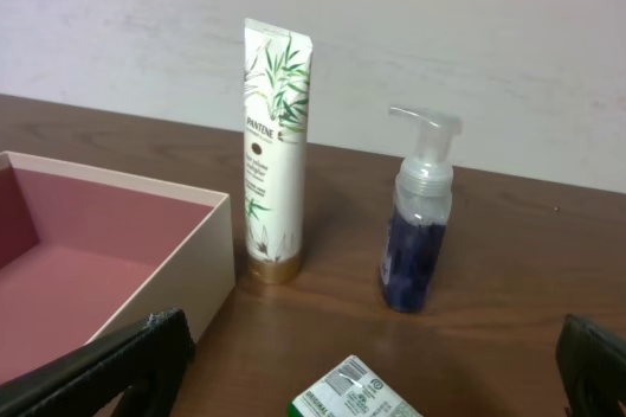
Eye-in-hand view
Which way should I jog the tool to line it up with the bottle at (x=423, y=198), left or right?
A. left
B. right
B.
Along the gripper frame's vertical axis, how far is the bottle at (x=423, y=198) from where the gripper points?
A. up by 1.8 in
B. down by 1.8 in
B.
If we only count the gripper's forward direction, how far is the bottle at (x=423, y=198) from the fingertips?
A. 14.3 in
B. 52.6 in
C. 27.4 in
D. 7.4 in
D.
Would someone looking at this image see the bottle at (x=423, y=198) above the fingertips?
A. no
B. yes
B.
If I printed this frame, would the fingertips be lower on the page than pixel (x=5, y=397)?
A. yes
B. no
B.
